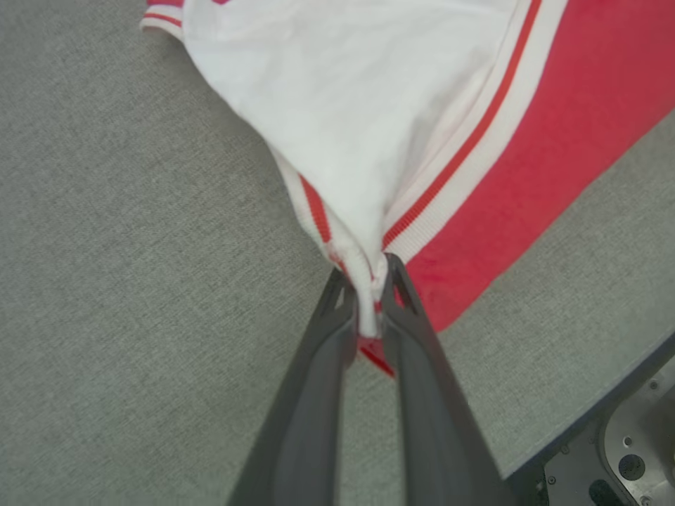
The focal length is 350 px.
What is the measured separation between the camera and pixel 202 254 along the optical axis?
0.155 metres

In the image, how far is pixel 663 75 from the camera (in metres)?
0.141

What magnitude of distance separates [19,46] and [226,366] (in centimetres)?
18.8

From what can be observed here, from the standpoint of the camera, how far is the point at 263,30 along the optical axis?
0.426ft

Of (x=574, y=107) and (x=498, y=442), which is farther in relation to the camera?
(x=498, y=442)

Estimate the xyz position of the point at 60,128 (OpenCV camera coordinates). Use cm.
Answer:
(-12.9, -5.8, 16.0)

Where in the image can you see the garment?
[356,106]

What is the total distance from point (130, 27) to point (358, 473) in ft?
0.777

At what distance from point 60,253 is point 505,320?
0.206 metres

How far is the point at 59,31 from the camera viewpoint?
0.537ft

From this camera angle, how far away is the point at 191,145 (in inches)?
6.14

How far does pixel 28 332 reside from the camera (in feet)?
0.515

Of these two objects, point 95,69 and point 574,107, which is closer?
point 574,107

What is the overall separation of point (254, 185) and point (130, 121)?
0.066 meters

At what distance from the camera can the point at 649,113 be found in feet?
0.470

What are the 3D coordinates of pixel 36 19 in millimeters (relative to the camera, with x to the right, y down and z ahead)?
(-151, -117, 165)

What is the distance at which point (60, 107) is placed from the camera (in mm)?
160
